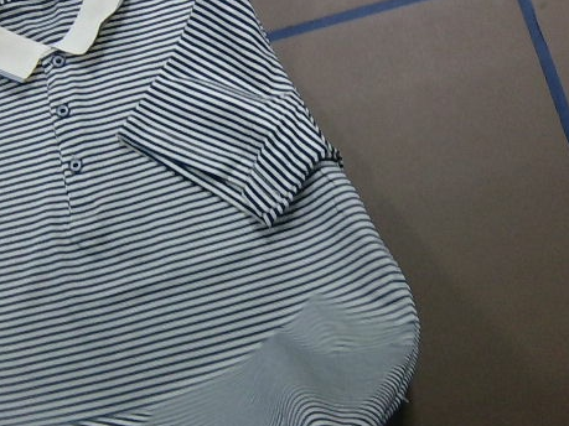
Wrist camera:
The z-distance from the camera to pixel x=264, y=338 is 40 cm.
Pixel x=404, y=10 appears at a camera distance of 48 cm.
The camera sees pixel x=177, y=234 at a depth of 43 cm.
From the look of it, pixel x=0, y=235 is 46 cm from the camera.
Straight-line distance, pixel x=177, y=234 to pixel x=128, y=338: 8 cm.
In terms of distance to the camera, between pixel x=128, y=338 and pixel x=103, y=47 the larger belongs to pixel x=103, y=47.
